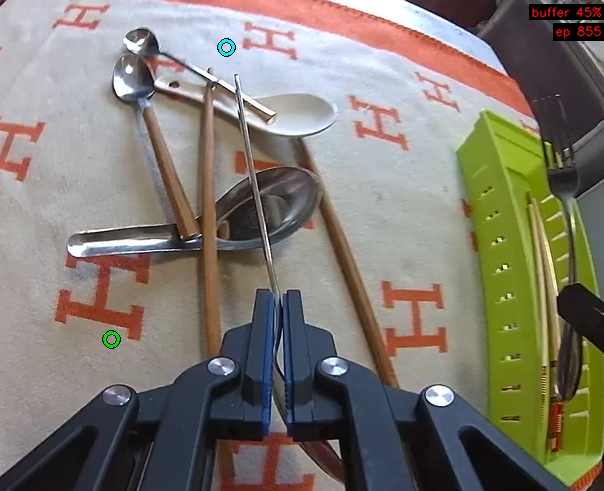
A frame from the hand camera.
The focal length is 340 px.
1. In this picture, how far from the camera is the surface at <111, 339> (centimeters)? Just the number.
13.8
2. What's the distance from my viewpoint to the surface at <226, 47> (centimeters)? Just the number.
22.8
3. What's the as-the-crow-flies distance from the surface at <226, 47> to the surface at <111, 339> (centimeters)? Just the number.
22.0
